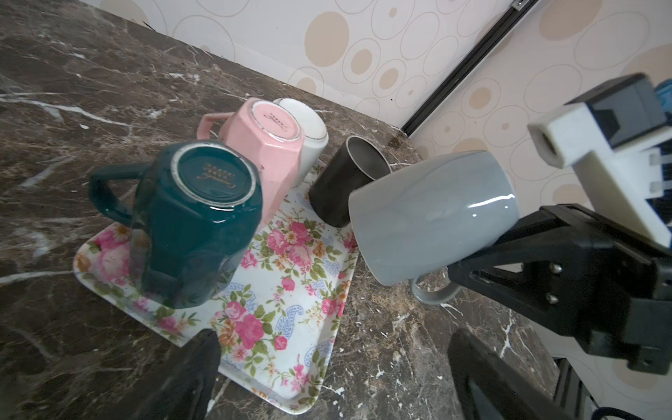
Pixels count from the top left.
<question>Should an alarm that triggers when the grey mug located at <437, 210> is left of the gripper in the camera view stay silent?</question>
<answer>yes</answer>
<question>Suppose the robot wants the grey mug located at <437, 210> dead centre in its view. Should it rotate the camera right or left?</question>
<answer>right</answer>
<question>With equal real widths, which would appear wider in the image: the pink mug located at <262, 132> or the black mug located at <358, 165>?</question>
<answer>the pink mug</answer>
